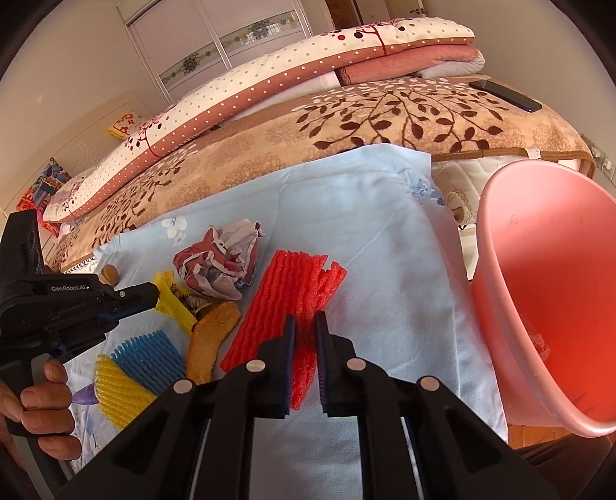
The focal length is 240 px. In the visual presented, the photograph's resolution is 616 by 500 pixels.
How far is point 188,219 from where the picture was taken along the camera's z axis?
0.261 meters

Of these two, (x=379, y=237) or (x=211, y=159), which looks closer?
(x=379, y=237)

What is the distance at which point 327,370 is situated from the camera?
77 millimetres

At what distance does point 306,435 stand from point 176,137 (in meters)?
0.634

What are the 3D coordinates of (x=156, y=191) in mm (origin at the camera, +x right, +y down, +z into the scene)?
(-294, -138, 387)

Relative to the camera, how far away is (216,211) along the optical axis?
251mm

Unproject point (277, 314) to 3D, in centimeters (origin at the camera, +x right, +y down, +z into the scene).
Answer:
(-1.6, 2.9, 12.7)

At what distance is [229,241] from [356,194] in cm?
11.5

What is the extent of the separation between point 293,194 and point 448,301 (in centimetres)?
16.8

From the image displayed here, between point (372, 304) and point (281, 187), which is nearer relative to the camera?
point (372, 304)

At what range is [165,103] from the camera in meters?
1.902

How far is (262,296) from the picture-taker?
0.454 ft

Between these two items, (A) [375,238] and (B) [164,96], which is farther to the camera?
(B) [164,96]

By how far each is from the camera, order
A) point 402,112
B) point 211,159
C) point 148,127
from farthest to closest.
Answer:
point 148,127 > point 211,159 > point 402,112

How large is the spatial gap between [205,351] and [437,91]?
49.0 centimetres

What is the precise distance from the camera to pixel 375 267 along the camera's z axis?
0.517 ft

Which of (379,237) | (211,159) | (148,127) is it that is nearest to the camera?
(379,237)

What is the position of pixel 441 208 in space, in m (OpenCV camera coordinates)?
(0.114, -0.044, 0.173)

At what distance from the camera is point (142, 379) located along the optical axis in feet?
0.391

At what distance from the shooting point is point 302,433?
106 mm

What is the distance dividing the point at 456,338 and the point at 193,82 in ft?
9.584

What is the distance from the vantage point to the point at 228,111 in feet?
1.432

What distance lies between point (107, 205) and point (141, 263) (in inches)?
20.07
